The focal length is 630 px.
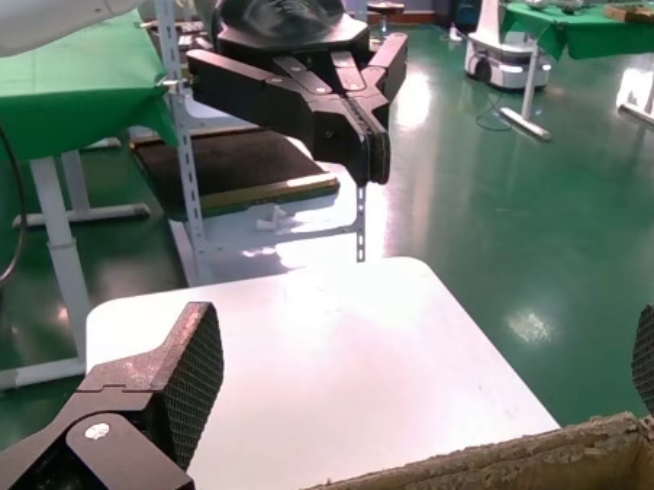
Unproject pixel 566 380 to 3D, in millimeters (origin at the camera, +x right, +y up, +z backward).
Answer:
(747, -423, -1891)

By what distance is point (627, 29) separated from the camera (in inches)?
127.61

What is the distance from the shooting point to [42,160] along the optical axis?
1520 millimetres

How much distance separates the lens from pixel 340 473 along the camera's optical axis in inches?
28.48

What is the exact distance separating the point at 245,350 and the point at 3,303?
147.8 cm

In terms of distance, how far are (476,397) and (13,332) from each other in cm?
159.6

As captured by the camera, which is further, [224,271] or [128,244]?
[128,244]

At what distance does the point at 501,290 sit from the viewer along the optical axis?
91.53 inches

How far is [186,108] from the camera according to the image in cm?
148.9

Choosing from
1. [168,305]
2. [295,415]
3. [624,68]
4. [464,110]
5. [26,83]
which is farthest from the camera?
[624,68]

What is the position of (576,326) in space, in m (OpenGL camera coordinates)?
(0.867, -0.284, -2.115)

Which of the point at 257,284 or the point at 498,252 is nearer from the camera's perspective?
the point at 257,284

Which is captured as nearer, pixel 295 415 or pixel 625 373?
pixel 295 415

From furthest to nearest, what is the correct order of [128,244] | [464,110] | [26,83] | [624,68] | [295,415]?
1. [624,68]
2. [464,110]
3. [128,244]
4. [26,83]
5. [295,415]

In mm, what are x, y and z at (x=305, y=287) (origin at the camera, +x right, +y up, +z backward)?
(-34, -72, -1057)

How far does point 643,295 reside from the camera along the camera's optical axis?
2.252m

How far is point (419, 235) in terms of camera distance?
272.0 centimetres

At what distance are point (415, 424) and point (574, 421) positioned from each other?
1.152 metres

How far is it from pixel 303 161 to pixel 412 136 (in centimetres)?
178.8

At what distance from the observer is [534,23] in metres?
3.354

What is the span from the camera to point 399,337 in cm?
94.0

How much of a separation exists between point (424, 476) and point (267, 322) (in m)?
0.593

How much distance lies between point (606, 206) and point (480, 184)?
61.2 centimetres
